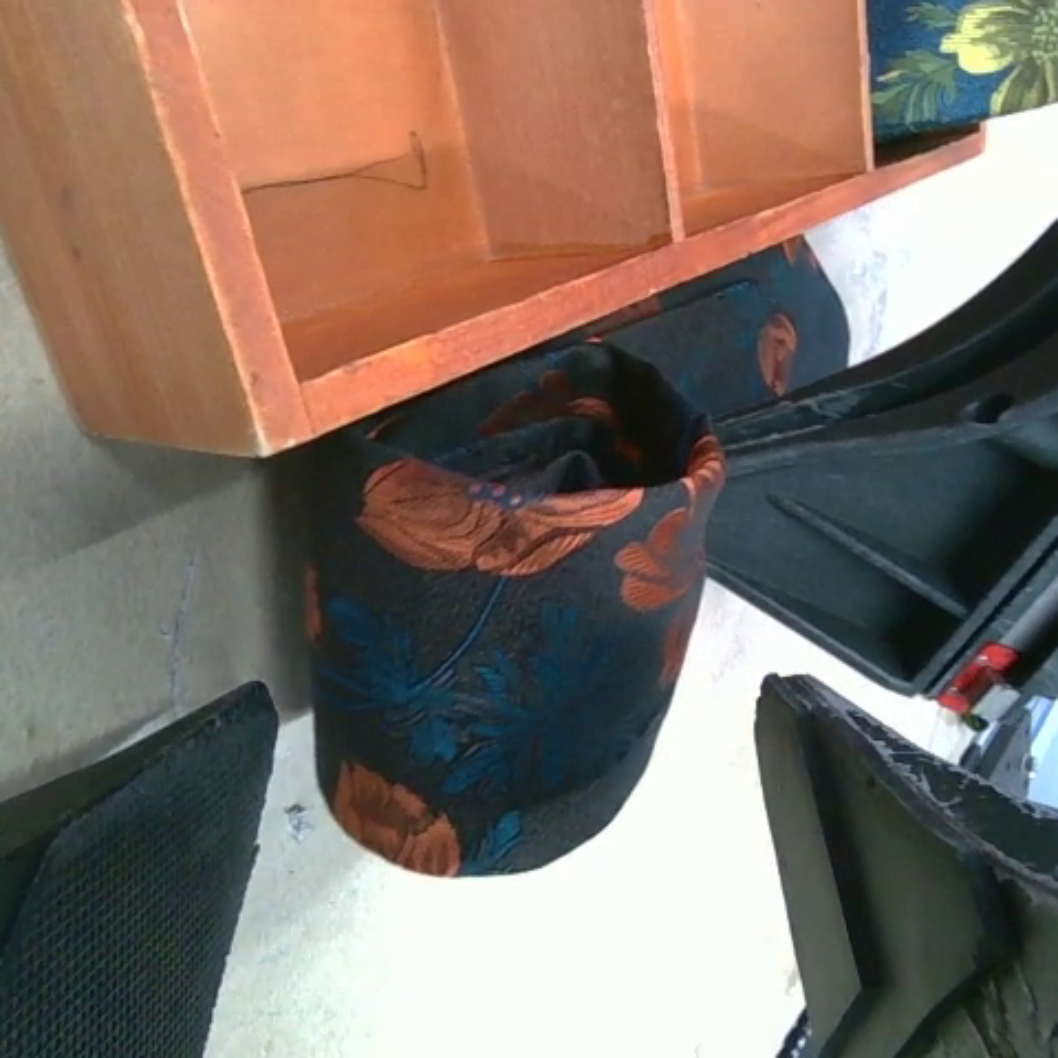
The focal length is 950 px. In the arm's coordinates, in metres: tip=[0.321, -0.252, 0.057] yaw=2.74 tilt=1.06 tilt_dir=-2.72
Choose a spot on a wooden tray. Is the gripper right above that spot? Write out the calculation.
Wooden tray: pixel (329, 192)
Spot straight below the gripper: (531, 698)
Error right in the image ~ -0.005 m
Error up in the image ~ 0.081 m
Image right, in the arm's axes = (cos(yaw), sin(yaw)) = (cos(2.74), sin(2.74)) = (-0.920, 0.391)
Image up, in the arm's axes = (-sin(yaw), cos(yaw)) = (-0.391, -0.920)
Move = error right * image right + error up * image up = -0.005 * (-0.920, 0.391) + 0.081 * (-0.391, -0.920) = (-0.027, -0.076) m
Target = tip + move = (0.321, -0.252) + (-0.027, -0.076) = (0.294, -0.328) m
Length of the move = sqrt((-0.027)**2 + (-0.076)**2) = 0.081 m
Lined up (within 0.02 m)? 0.081 >= 0.02, so no
